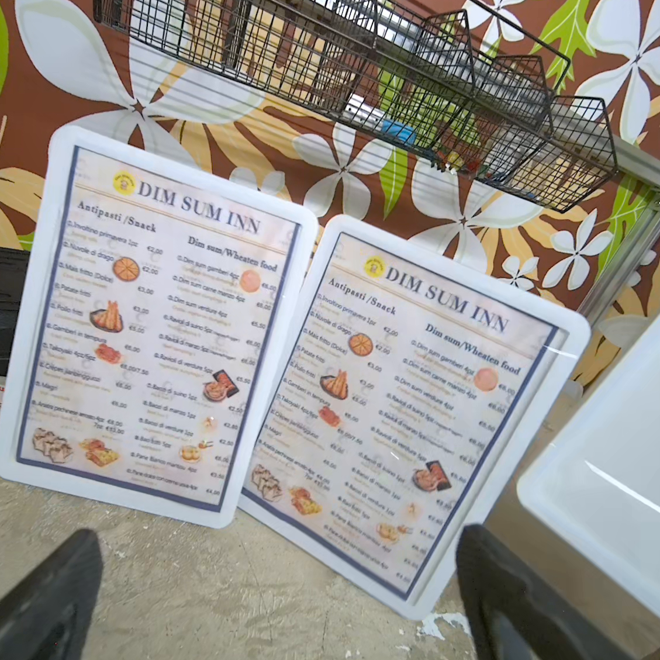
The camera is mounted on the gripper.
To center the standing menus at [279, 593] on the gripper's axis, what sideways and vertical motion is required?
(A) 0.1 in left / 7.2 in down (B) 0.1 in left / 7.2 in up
A
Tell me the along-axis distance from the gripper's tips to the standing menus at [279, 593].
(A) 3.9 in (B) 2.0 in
A
